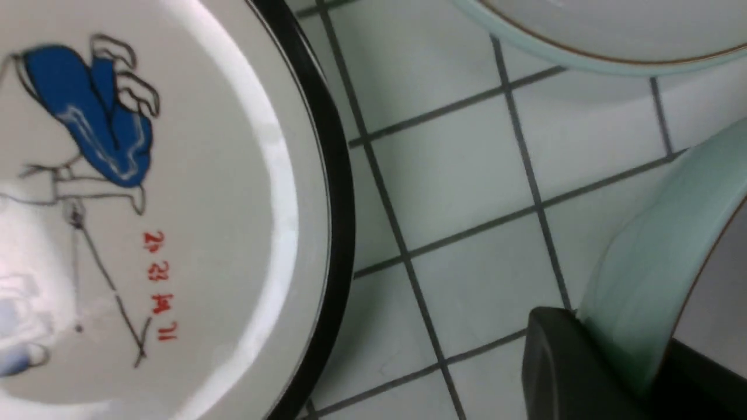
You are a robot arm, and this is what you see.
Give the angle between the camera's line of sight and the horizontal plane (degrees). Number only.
79
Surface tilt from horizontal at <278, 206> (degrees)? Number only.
23
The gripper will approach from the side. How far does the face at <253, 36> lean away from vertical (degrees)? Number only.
44
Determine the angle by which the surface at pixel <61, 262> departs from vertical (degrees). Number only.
89
